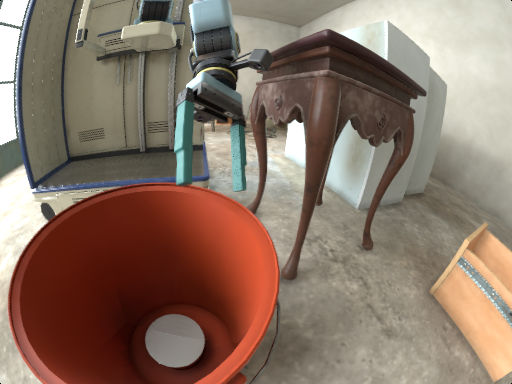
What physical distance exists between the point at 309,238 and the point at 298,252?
0.178m

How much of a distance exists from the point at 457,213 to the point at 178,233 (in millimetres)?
1631

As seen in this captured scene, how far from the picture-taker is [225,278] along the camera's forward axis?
0.880ft

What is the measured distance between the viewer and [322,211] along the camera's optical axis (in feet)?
2.491

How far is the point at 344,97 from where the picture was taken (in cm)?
27.3

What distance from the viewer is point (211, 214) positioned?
25.2 cm

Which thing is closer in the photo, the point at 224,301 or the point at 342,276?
the point at 224,301

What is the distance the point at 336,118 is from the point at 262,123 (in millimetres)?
309

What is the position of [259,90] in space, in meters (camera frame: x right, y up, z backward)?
(0.010, 0.293, -0.502)

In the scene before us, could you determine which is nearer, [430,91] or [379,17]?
[430,91]

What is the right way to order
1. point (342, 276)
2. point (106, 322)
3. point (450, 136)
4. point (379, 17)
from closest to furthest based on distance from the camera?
1. point (106, 322)
2. point (342, 276)
3. point (450, 136)
4. point (379, 17)

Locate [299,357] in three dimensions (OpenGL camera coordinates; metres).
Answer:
(0.081, -0.308, -0.258)

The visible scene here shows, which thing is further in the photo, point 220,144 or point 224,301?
point 220,144

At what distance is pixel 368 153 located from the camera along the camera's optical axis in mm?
703

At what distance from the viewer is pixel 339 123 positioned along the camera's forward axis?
0.293m

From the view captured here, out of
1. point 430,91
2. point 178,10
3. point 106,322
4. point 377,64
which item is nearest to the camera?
point 106,322

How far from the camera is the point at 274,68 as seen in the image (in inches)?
16.26

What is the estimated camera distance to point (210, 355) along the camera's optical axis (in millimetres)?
252

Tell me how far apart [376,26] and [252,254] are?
3.155 feet

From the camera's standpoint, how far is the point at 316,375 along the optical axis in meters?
0.220

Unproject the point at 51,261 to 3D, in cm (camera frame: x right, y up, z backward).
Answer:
(-24.6, -8.4, -12.5)

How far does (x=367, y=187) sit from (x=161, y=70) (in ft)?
3.379

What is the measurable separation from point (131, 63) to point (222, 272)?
0.892 m
